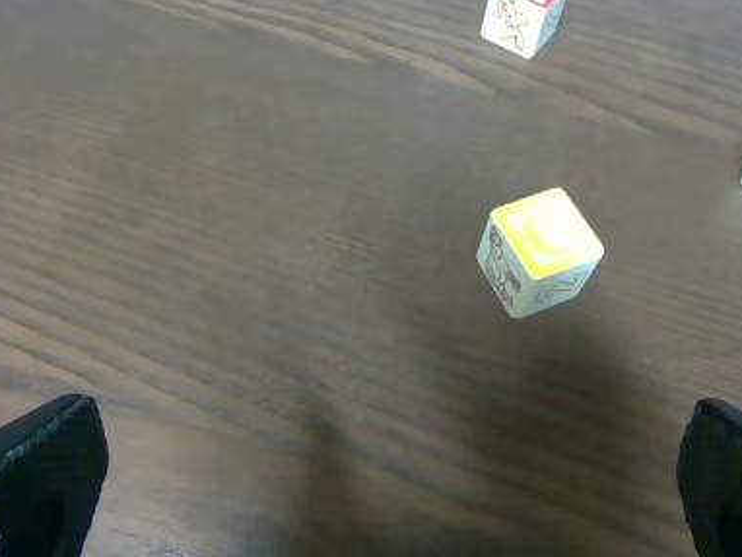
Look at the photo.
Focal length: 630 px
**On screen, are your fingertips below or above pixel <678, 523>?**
The fingertips appear above pixel <678, 523> in the image.

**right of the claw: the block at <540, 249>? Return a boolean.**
true

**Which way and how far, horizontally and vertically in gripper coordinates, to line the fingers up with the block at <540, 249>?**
You'd move 2.0 in to the right and 1.3 in down.

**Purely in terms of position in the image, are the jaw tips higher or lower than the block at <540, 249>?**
In the image, the jaw tips appear lower than the block at <540, 249>.

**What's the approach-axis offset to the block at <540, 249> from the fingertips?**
The block at <540, 249> is 4.4 in ahead.

